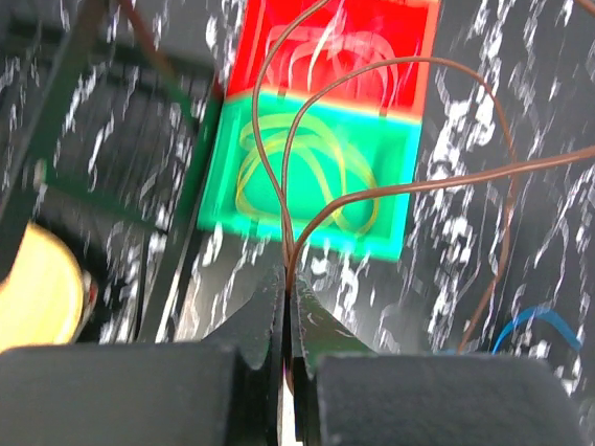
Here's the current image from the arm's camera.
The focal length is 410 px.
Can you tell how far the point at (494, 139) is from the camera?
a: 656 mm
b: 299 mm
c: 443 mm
c
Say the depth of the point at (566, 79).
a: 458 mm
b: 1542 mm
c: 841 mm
a
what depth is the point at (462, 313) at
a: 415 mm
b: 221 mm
a
